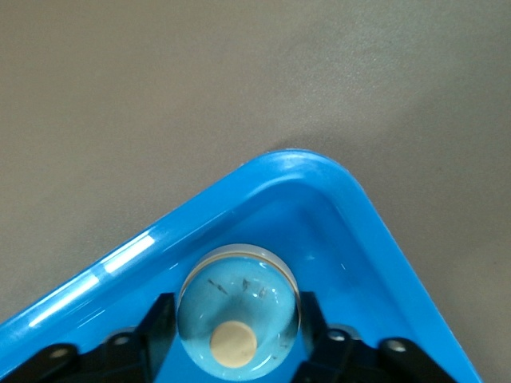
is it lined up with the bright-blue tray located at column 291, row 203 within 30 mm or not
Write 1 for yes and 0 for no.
0
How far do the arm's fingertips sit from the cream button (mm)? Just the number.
38
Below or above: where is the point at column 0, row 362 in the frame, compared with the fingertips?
below
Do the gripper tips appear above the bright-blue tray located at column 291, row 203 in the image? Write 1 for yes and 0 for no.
0
